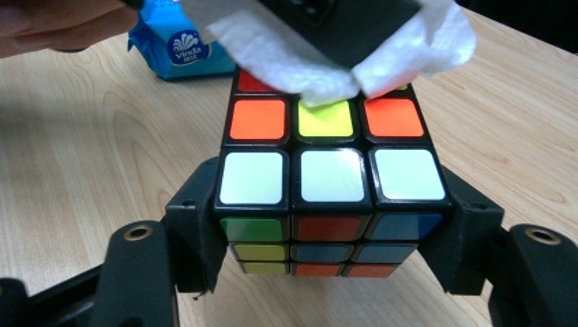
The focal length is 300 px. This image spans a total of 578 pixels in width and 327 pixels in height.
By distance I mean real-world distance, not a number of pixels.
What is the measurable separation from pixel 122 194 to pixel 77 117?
0.09m

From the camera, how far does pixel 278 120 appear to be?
71mm

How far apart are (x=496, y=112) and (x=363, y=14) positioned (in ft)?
0.85

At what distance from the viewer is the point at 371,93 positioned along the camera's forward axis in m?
0.07

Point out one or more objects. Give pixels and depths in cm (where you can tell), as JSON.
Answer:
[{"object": "wipe", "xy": [321, 61], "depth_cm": 8.7}, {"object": "scrambled puzzle cube", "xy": [327, 177]}]

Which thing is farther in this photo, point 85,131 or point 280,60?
point 85,131

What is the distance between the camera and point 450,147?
0.754ft

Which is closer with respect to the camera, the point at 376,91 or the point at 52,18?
the point at 376,91

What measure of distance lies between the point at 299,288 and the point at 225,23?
0.414 feet

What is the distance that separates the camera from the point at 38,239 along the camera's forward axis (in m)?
0.16

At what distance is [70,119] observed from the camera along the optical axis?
0.713ft

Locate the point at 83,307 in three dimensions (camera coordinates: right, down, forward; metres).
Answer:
(-0.042, 0.030, 0.061)

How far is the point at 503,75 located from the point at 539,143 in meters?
0.10

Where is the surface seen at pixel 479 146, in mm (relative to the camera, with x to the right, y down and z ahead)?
(151, -13, 234)

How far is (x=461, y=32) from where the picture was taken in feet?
0.27

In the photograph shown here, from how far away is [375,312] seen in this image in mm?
147

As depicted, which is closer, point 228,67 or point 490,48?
point 228,67

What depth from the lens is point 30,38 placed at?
0.12 metres
